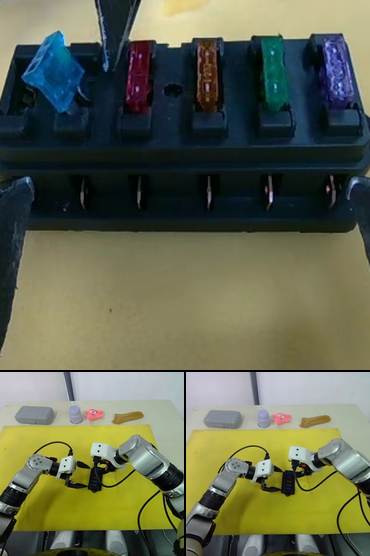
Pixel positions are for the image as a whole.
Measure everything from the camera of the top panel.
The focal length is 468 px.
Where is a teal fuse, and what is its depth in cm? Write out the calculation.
Location: (53, 73)
Opposite edges: (36, 51), (87, 96)
Apparent span = sqrt((87 - 36)**2 + (96 - 51)**2) = 68 px
Real span ~ 1.7 cm
Distance from the camera = focal length * real span / apparent span = 468 * 1.7 / 68 = 11.7 cm
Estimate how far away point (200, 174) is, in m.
0.120
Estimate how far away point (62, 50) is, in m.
0.116
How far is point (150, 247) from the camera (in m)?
0.131
